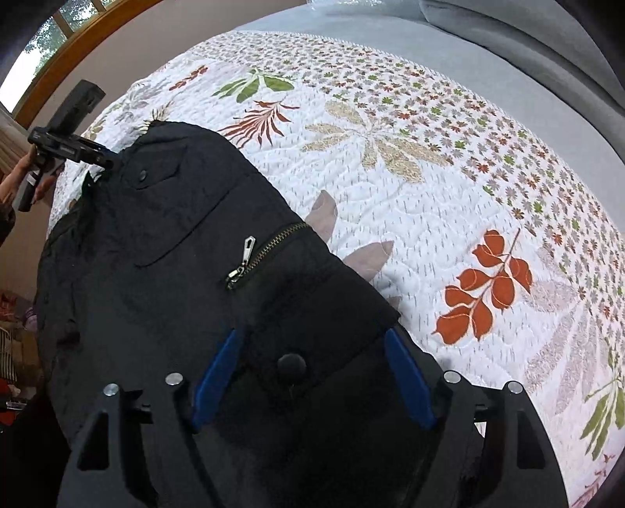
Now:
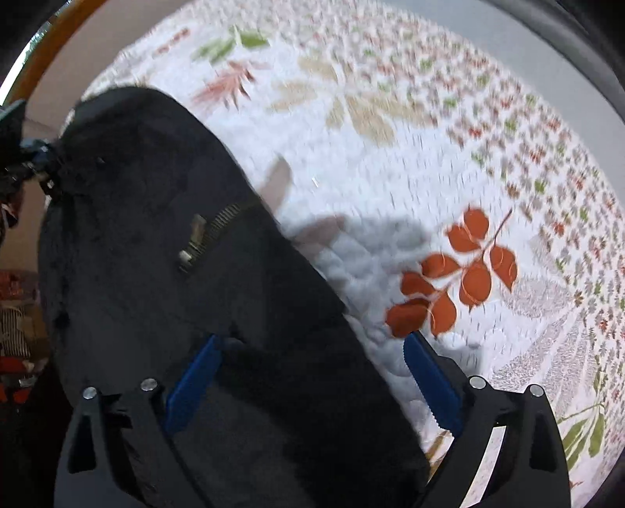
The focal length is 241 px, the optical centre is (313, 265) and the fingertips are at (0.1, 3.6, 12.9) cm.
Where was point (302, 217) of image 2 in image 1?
[351, 245]
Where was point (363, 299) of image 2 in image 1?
[415, 313]
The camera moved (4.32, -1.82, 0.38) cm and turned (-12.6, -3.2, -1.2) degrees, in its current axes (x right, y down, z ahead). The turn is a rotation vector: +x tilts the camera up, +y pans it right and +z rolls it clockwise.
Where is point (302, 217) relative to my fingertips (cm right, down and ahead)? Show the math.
In image 1: (351, 245)
Lens distortion: small
Without the rotation = (351, 245) rotated by (12.6, 3.2, 1.2) degrees = (368, 190)
Shift in x = 368 - 302 = 66 px
Pixels from centre = 368 - 313 = 55 px
Depth = (focal length × move right - pixels from centre × move ahead) / shift = (241 × 4.32 - 55 × 0.38) / 66 = (1041.12 - 20.9) / 66 = 1020.22 / 66 = 15.5 cm
Right of the camera = (x - centre x) × depth / focal length = (302 - 313) × 15.5 / 241 = -0.7 cm
Down from the camera = (y - centre y) × depth / focal length = (217 - 265) × 15.5 / 241 = -3.1 cm
From the fingertips = (right, down, depth) - fingertips = (-0.7, -3.1, 15.5) - (0.1, 3.6, 12.9) = (-0.8, -6.7, 2.6) cm
Between the fingers? no
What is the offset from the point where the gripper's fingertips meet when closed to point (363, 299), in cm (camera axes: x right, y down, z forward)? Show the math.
In image 1: (415, 313)
Lens distortion: too large to triangulate
Depth by eye ≈ 13.5 cm
Right of the camera = (x - centre x) × depth / focal length = (363 - 313) × 13.5 / 241 = 2.8 cm
Down from the camera = (y - centre y) × depth / focal length = (299 - 265) × 13.5 / 241 = 1.9 cm
From the fingertips = (right, down, depth) - fingertips = (2.8, 1.9, 13.5) - (0.1, 3.6, 12.9) = (2.7, -1.7, 0.6) cm
Between the fingers? maybe
